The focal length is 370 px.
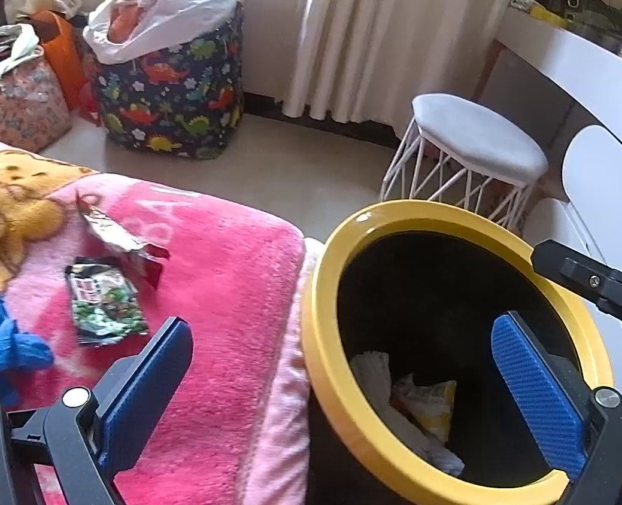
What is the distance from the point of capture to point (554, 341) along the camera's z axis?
29.2cm

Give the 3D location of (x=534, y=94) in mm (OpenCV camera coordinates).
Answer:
(860, -599, 1134)

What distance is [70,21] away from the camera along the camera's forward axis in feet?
3.613

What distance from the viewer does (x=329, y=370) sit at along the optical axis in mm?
184

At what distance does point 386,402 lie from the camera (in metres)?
0.392

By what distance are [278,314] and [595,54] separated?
2.692 feet

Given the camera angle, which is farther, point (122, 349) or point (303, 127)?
point (303, 127)

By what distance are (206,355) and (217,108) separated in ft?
3.396

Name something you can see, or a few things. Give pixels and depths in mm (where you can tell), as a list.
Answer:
- pink blanket (218, 271): 270 mm
- silver-red wrapper (117, 236): 251 mm
- floral bag (9, 104)
- dinosaur-print hamper (170, 80): 922 mm
- green wrapper (105, 307): 214 mm
- white wire stool (470, 164)

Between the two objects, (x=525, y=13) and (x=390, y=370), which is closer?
(x=390, y=370)

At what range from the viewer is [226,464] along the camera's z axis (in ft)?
0.603

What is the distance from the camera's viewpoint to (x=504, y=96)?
1.166 metres

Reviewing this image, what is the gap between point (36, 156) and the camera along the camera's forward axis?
1.104 ft

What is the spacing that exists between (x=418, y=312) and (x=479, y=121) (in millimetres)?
613

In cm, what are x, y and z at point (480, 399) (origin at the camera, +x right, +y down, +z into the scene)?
(18.6, 17.0, 36.0)

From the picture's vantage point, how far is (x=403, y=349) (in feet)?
1.362

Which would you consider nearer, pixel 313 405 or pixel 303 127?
pixel 313 405

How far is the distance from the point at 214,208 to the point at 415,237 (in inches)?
7.13
